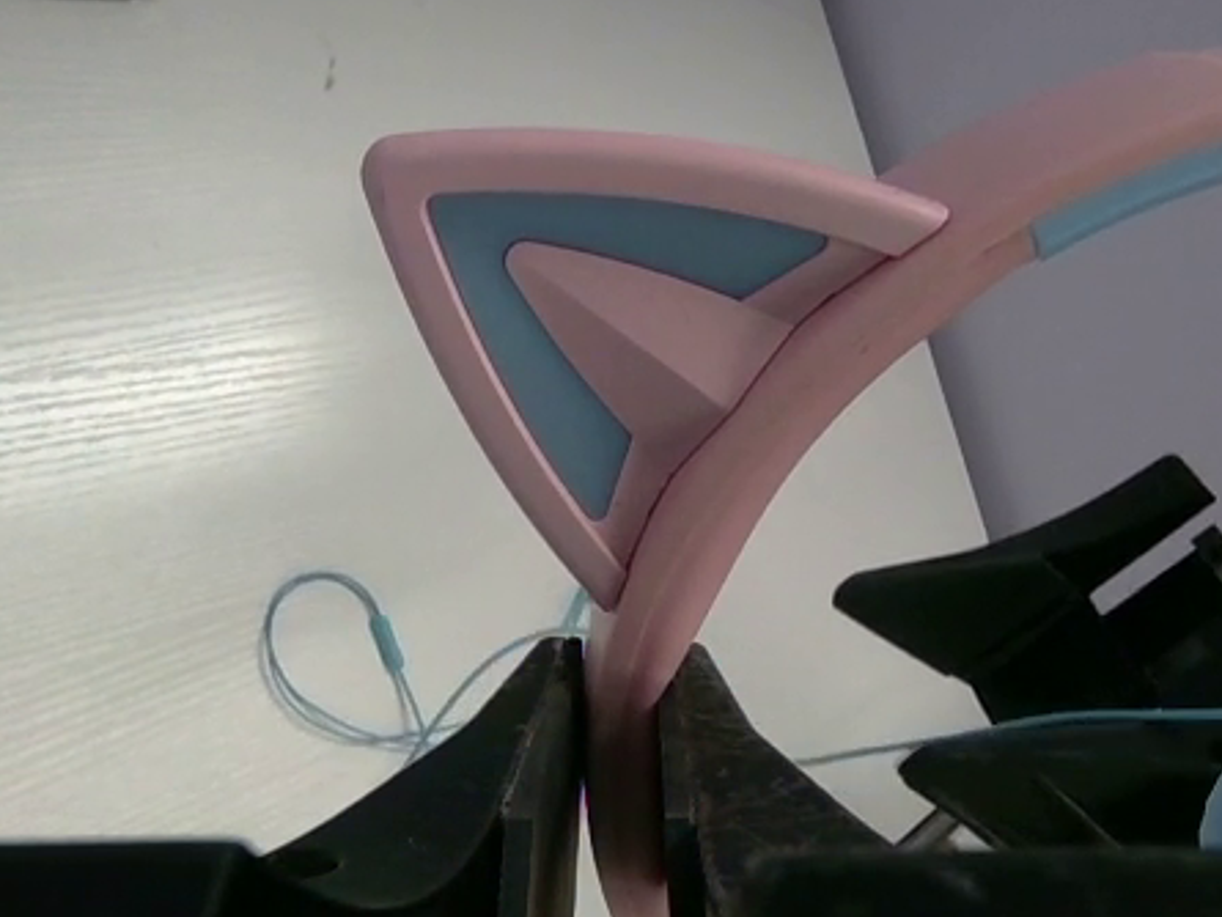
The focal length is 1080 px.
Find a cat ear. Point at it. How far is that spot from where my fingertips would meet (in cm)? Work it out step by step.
Where the fingertips would meet: at (622, 660), depth ~ 14.9 cm
Cat ear: at (605, 286), depth ~ 10.4 cm
Ahead = object depth - fingertip depth = 10.4 - 14.9 = -4.5 cm
Right of the fingertips ~ 0.0 cm
Down from the fingertips ~ -4.1 cm
Straight-line distance = sqrt(ahead**2 + right**2 + down**2) = sqrt((-4.5)**2 + 0.0**2 + (-4.1)**2) = 6.1 cm
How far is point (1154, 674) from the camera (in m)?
0.32
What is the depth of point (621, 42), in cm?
65.4
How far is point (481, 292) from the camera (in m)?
0.10
